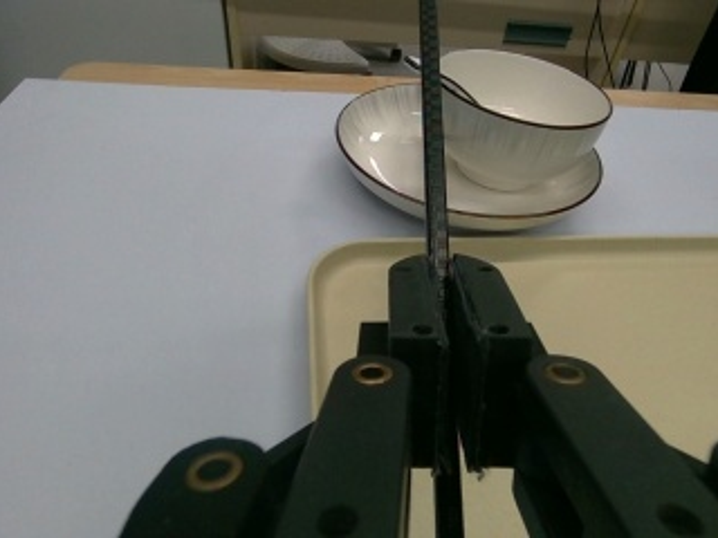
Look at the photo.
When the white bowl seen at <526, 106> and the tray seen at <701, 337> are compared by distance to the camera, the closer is the tray.
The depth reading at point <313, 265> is 25 cm.
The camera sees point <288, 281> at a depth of 26 cm.
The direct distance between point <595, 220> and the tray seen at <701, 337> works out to 10 cm.
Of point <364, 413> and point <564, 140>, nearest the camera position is point <364, 413>.
